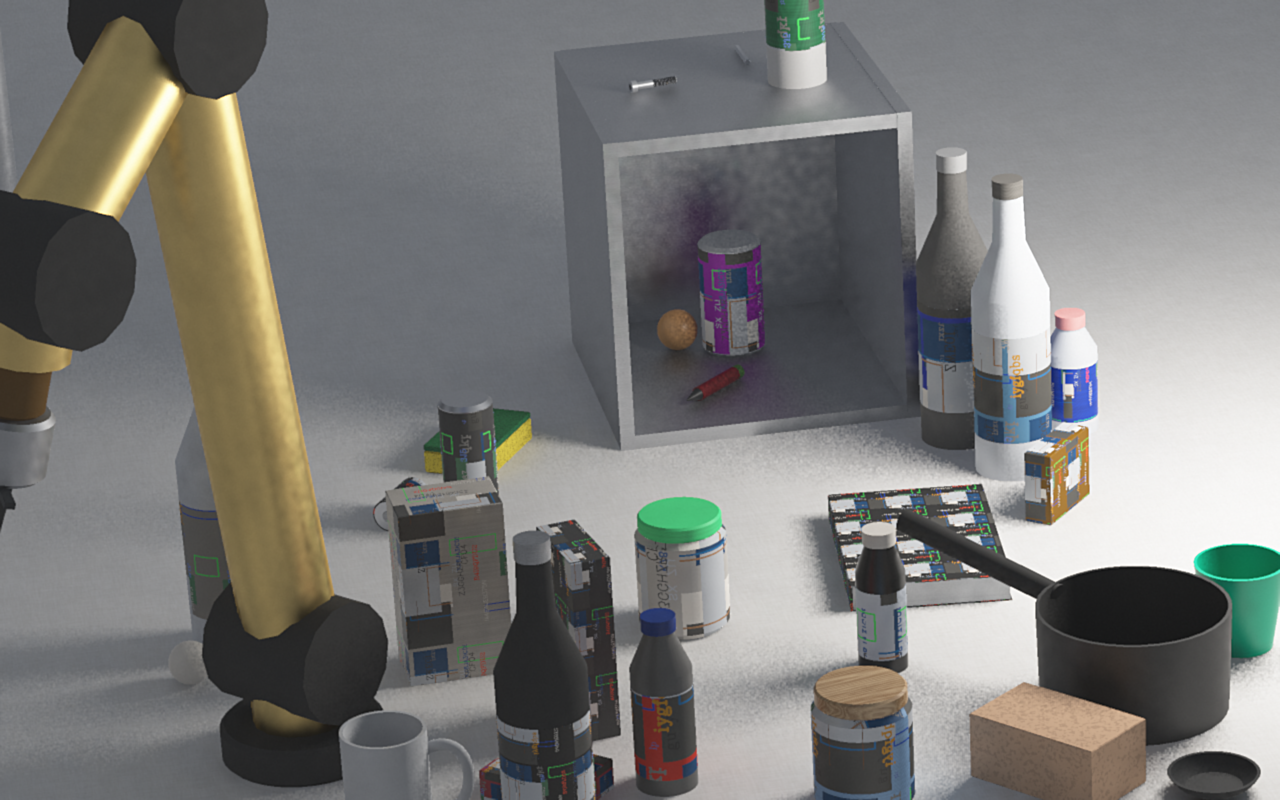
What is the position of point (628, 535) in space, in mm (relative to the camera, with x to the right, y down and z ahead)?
(-11, 131, 4275)

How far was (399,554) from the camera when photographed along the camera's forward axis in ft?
12.934

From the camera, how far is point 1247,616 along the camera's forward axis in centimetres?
392.4

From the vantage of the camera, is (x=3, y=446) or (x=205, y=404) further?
(x=205, y=404)

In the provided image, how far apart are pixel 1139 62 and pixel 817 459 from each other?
1.325m

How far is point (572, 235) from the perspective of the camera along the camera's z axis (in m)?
4.665

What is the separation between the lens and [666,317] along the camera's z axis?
4.671 meters

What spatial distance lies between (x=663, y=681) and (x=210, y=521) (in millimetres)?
516

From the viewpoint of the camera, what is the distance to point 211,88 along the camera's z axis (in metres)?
3.528

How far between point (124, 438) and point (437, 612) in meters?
0.724

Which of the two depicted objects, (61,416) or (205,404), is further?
(61,416)

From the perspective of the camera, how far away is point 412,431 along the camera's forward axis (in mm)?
4554

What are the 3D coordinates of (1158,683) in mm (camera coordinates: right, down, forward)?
(441, 241, 3772)

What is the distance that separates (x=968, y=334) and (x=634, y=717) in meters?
0.793

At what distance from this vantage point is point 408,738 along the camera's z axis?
370.1 cm

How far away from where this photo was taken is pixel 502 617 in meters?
3.980

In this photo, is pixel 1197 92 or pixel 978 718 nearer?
pixel 978 718
